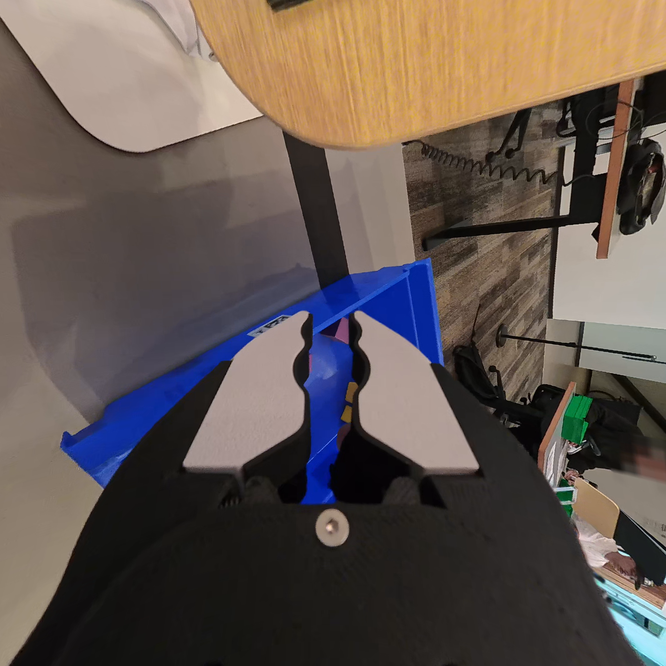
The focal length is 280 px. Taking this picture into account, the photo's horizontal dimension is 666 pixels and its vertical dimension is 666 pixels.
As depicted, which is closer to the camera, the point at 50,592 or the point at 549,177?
the point at 50,592

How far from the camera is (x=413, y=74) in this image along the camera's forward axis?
80 millimetres

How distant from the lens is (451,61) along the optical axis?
0.079 m

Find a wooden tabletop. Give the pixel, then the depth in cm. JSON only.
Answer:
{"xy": [396, 65], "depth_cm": 7.9}

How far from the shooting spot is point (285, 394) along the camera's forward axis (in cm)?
8.2

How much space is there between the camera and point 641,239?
3.001 meters

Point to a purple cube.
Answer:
(342, 330)

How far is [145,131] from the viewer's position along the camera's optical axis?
7.53 inches

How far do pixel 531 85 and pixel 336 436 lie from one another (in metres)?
0.354

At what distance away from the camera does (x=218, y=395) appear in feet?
0.265

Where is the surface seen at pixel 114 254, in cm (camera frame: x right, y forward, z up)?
(-15.1, 19.3, 5.4)

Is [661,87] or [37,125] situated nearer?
[37,125]

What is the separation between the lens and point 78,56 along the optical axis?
16.5cm

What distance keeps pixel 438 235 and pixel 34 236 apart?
1.873 m

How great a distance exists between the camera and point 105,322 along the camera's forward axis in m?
0.195

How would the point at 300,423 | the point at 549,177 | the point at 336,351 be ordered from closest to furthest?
the point at 300,423 < the point at 336,351 < the point at 549,177

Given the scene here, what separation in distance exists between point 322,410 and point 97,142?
0.999ft

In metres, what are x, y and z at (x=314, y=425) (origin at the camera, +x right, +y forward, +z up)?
(-0.023, 0.339, -0.112)

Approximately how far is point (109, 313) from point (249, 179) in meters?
0.155

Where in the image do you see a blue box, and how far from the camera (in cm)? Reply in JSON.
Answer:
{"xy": [418, 306], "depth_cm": 29.9}
